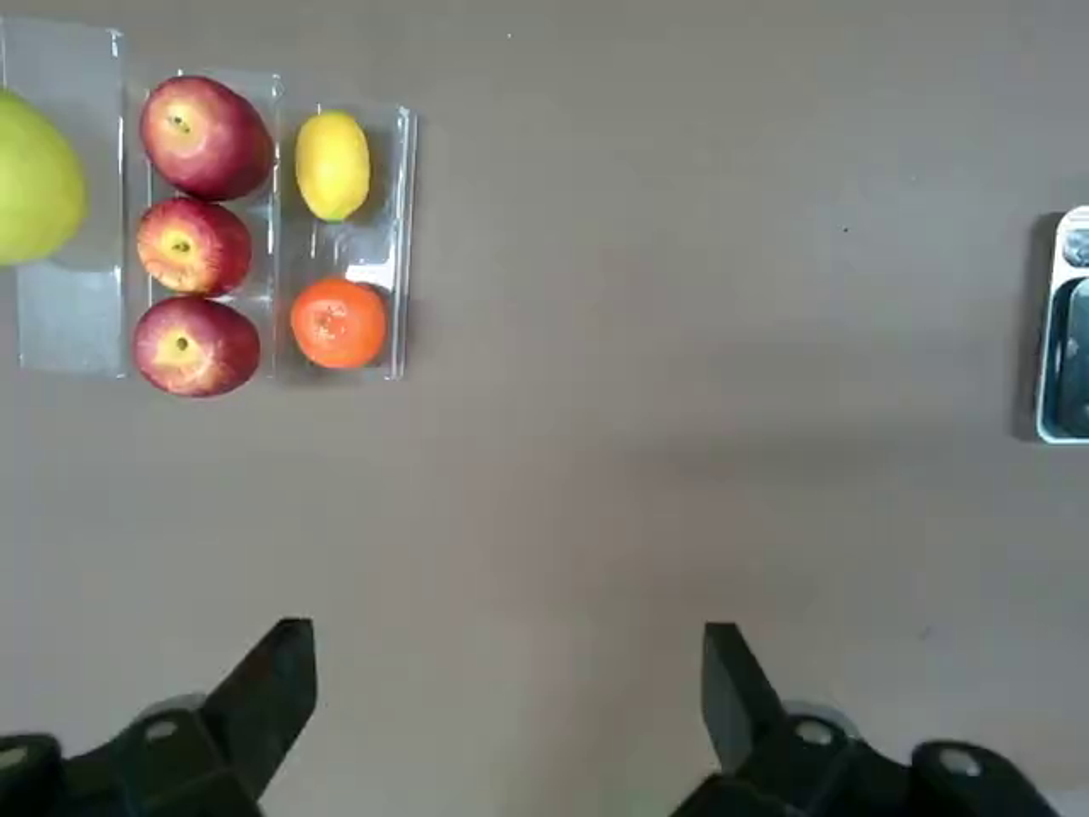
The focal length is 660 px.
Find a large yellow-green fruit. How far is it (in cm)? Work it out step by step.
Location: (34, 179)
Opposite edges: (44, 116), (44, 257)
Size in the image = 257 - 116 = 141 px
Real size ≈ 8.7 cm
Distance from the camera = focal length * real size / size in the image = 660 * 8.7 / 141 = 40.7 cm
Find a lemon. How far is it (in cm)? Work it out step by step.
Location: (332, 165)
Opposite edges: (333, 109), (333, 222)
Size in the image = 222 - 109 = 113 px
Real size ≈ 8.5 cm
Distance from the camera = focal length * real size / size in the image = 660 * 8.5 / 113 = 49.6 cm
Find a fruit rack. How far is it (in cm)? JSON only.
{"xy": [393, 239], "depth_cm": 58.2}
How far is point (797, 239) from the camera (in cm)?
57.8
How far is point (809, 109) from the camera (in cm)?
56.1
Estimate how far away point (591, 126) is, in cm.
56.7
